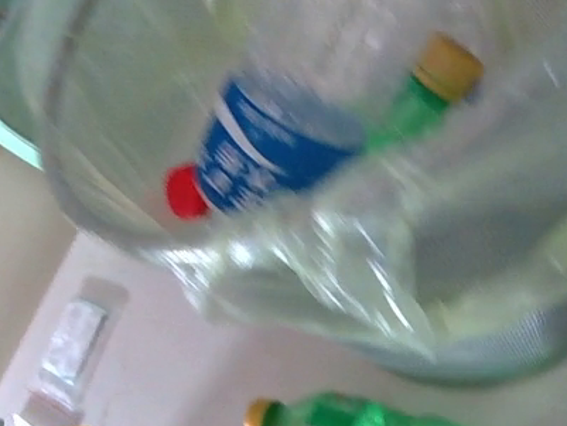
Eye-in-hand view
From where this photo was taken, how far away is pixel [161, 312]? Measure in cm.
55.2 centimetres
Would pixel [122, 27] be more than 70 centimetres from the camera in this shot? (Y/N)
N
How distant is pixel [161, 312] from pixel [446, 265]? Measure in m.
0.410 metres
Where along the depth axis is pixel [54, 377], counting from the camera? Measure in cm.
58.4 centimetres
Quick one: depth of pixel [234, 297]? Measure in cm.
17.3 centimetres
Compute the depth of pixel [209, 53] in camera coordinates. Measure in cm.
35.2 centimetres
